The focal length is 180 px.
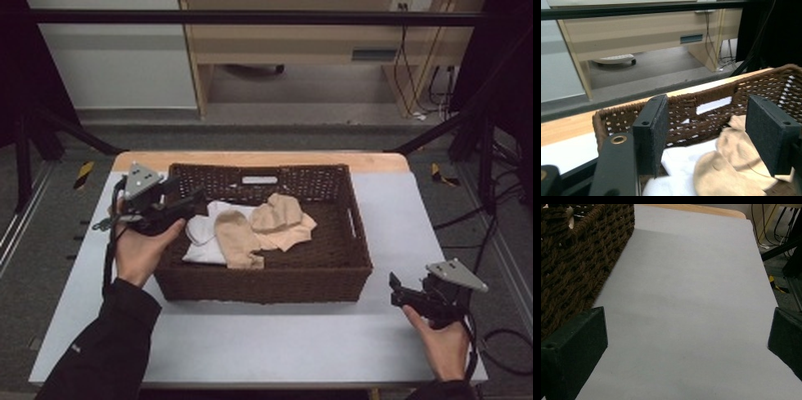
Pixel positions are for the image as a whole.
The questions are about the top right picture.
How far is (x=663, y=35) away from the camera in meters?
1.43

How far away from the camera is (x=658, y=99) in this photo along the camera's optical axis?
0.10 m

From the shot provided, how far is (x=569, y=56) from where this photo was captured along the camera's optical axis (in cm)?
126.5

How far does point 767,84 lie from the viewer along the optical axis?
34.4cm

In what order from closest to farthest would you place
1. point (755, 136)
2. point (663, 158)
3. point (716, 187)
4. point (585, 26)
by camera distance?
point (755, 136), point (716, 187), point (663, 158), point (585, 26)

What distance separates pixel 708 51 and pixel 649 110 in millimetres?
1730

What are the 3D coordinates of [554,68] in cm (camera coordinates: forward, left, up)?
(128.3, 79.2, 20.3)

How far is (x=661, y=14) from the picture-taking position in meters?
1.32

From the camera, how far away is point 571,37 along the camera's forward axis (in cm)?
123.9

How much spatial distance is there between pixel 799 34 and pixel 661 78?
1202mm

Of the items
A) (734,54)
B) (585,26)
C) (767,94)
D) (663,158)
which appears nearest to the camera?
(663,158)

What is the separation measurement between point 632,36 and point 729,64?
3.318ft

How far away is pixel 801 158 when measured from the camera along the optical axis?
0.201 feet

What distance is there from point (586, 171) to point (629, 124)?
203 millimetres

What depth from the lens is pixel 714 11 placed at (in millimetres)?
1437

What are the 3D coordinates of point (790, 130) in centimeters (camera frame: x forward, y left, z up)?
(6.6, -4.7, -1.3)

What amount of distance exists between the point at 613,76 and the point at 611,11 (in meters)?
0.93

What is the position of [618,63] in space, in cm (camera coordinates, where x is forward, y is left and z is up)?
(189.8, 54.0, 36.0)

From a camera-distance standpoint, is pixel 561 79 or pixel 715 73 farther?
pixel 715 73

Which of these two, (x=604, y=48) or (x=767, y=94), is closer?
(x=767, y=94)

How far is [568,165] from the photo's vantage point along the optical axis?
1.102 ft

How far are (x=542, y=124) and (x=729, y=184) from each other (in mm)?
424

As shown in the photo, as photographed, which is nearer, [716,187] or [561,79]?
[716,187]
